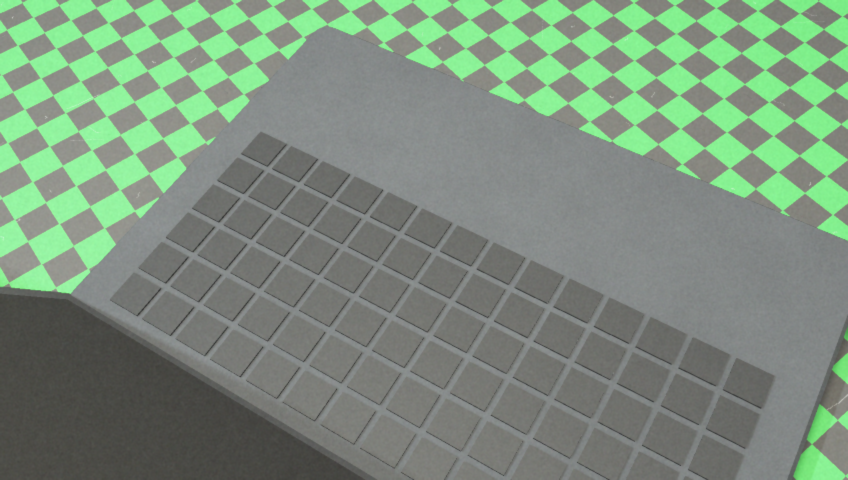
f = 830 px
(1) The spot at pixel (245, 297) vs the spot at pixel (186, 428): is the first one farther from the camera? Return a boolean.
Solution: True
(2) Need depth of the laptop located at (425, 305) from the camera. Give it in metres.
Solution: The depth at the laptop located at (425, 305) is 0.360 m.
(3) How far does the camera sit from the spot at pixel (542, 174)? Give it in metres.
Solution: The estimated depth of the spot at pixel (542, 174) from the camera is 0.398 m.
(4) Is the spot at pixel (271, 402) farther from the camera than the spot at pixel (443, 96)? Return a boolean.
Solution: False
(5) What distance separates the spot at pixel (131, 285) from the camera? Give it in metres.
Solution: Relative to the camera, the spot at pixel (131, 285) sits at a depth of 0.370 m.
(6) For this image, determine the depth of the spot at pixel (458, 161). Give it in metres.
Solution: Looking through the camera, the spot at pixel (458, 161) is about 0.404 m away.
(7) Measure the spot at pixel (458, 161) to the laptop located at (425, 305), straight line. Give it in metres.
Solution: From the spot at pixel (458, 161) to the laptop located at (425, 305) it is 0.081 m.
